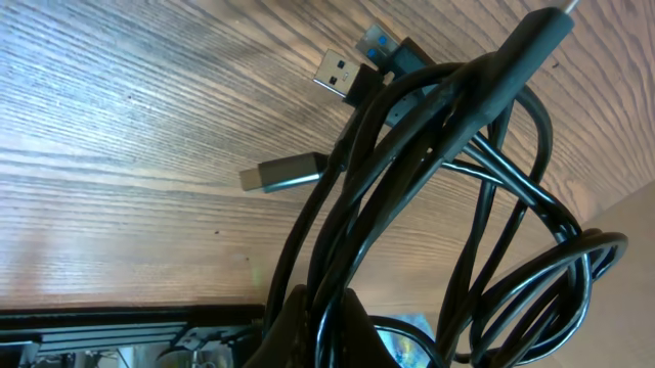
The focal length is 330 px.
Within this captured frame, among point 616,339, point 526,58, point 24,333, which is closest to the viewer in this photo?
point 526,58

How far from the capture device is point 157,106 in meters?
0.194

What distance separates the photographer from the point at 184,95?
19.5cm

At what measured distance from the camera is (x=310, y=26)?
0.613 feet

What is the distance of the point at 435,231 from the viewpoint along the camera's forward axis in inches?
17.95

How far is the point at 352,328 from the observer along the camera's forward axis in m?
0.068

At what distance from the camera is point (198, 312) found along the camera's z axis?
39.2 cm

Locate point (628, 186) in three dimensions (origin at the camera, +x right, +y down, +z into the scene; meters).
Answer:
(0.525, 0.003, 0.574)

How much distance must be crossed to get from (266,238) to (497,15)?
26.9 centimetres

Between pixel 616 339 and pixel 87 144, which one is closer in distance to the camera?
pixel 87 144

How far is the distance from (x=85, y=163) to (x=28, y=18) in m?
0.088

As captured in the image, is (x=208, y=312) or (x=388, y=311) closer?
(x=208, y=312)

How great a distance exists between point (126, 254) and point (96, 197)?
0.251 feet

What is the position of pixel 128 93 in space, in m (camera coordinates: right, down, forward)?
(-0.111, -0.051, 0.183)

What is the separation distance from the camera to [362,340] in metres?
0.062

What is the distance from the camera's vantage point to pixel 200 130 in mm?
216

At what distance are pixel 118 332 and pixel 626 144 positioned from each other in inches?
26.04
